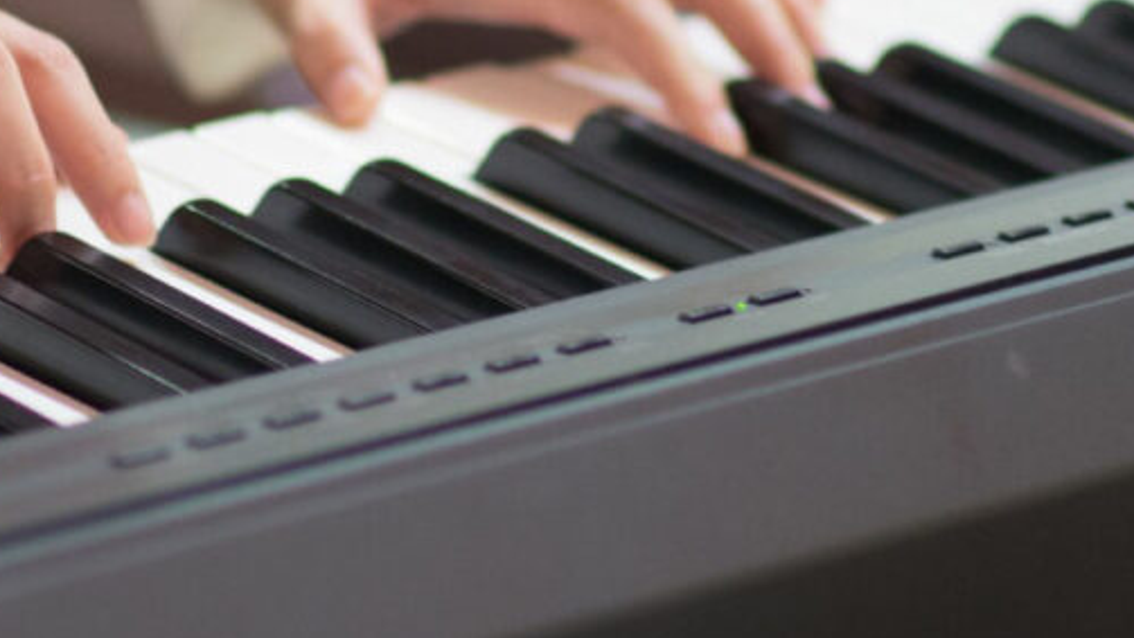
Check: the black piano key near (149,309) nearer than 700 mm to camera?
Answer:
No.
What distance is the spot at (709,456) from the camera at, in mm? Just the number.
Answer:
858
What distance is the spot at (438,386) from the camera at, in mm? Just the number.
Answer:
877
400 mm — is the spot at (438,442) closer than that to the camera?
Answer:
No.
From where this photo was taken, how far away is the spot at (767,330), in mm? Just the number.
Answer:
904
